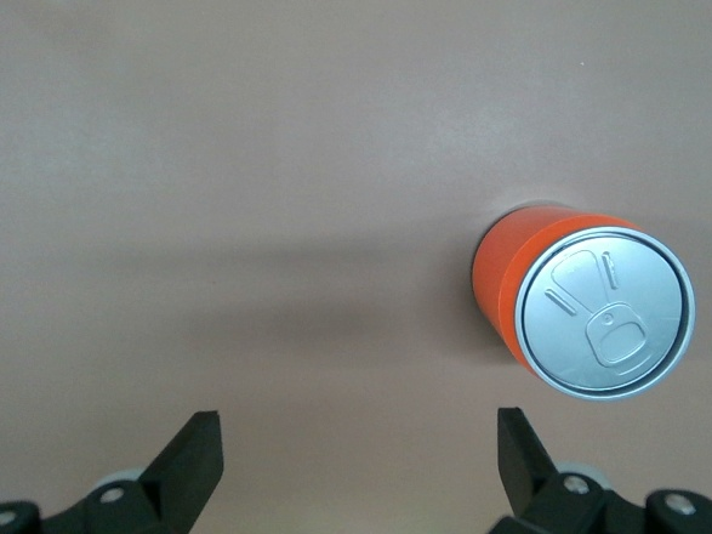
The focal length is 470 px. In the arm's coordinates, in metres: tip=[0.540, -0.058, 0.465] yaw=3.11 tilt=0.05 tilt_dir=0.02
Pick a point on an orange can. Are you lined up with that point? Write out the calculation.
Orange can: pixel (582, 308)
Going straight down, the gripper lands at: (396, 247)
Error right in the image ≈ 0.178 m
Error up in the image ≈ -0.034 m
Image right, in the arm's axes = (cos(yaw), sin(yaw)) = (cos(3.11), sin(3.11)) = (-1.000, 0.032)
Image up, in the arm's axes = (-sin(yaw), cos(yaw)) = (-0.032, -1.000)
Move = error right × image right + error up × image up = 0.178 × (-1.000, 0.032) + (-0.034) × (-0.032, -1.000) = (-0.177, 0.040) m
Target = tip + move = (0.540, -0.058) + (-0.177, 0.040) = (0.363, -0.018) m
Distance to move = √((-0.177)² + 0.040²) = 0.181 m
Lined up (within 0.02 m)? 0.181 ≥ 0.02, so no
